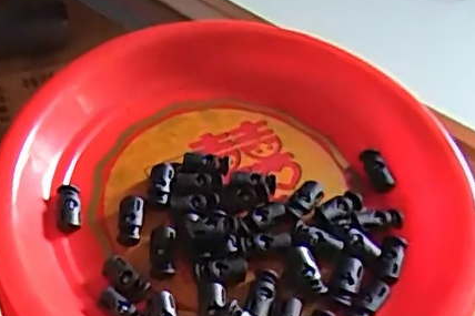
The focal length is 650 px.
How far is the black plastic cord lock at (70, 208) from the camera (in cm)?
36.6
